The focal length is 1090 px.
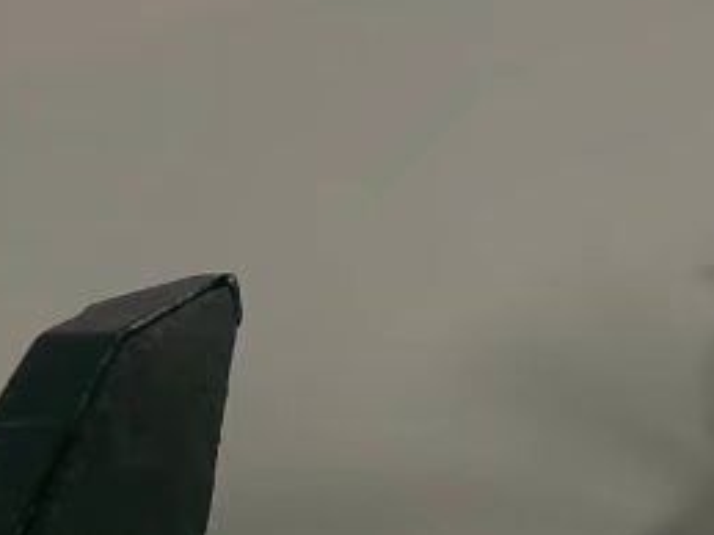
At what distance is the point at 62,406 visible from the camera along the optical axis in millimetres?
74

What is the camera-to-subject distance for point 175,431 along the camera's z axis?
88 millimetres

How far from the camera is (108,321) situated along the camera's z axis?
8.6cm

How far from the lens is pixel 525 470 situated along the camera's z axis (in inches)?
11.17

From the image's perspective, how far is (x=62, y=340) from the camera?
82 mm

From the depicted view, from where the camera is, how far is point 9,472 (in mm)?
69

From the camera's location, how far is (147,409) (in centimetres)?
8.2

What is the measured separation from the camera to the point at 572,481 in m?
0.281
